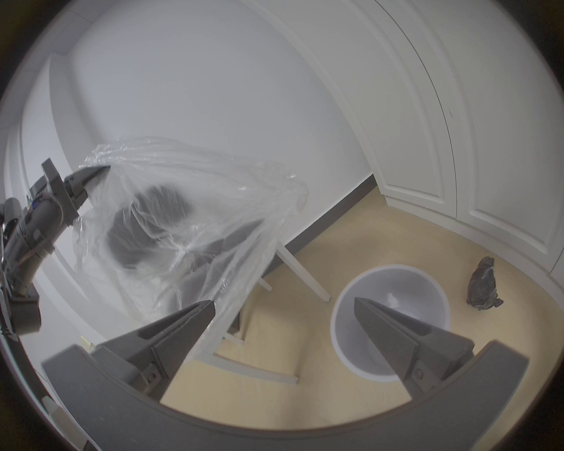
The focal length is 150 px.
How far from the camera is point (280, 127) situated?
67.5 cm

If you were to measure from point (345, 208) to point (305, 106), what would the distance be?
0.636m

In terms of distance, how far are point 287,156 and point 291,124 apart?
172mm

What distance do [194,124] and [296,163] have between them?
562 millimetres

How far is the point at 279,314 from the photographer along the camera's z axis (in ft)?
2.205

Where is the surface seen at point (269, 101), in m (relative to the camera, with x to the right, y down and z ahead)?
(-0.059, -0.619, 0.618)

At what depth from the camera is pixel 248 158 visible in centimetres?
70.7

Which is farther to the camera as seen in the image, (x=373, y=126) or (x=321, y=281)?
(x=321, y=281)

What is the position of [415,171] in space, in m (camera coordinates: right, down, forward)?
(0.468, -0.190, 0.399)

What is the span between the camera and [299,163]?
75.9 cm

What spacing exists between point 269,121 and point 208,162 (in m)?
0.365

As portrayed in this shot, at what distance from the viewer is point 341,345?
9.40 inches

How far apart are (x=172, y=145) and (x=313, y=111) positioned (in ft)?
2.450

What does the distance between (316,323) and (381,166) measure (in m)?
0.707

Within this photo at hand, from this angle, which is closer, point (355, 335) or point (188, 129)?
point (355, 335)

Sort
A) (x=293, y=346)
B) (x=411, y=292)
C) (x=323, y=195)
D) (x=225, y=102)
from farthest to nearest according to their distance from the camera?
(x=323, y=195), (x=225, y=102), (x=293, y=346), (x=411, y=292)

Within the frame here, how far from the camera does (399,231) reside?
1.873 feet

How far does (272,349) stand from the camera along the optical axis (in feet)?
1.759

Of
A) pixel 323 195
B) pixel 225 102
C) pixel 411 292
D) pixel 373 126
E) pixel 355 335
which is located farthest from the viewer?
pixel 323 195

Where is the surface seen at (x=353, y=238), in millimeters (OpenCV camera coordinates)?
(372, 65, 736)

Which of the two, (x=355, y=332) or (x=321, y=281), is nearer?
(x=355, y=332)

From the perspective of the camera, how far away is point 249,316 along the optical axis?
78.1cm

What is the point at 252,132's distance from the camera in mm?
662
